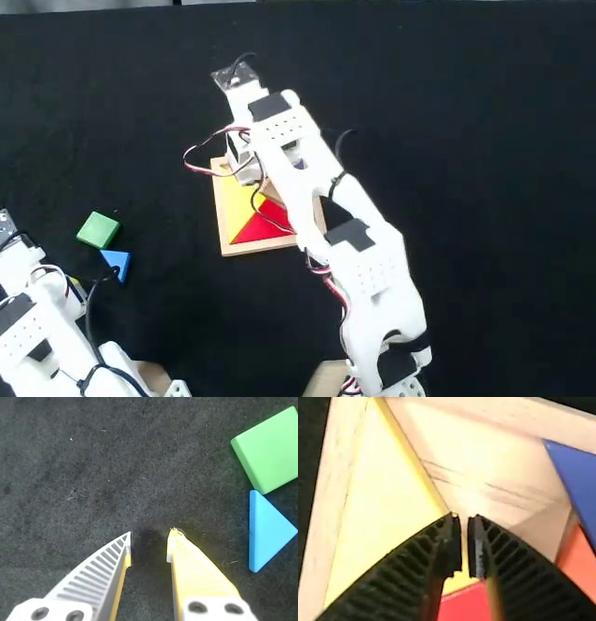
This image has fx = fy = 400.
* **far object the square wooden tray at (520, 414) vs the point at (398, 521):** the point at (398, 521)
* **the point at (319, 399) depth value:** 5 in
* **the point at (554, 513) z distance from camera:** 5 in
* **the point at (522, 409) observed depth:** 5 in
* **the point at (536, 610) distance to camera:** 4 in
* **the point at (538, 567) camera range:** 4 in
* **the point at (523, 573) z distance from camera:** 4 in
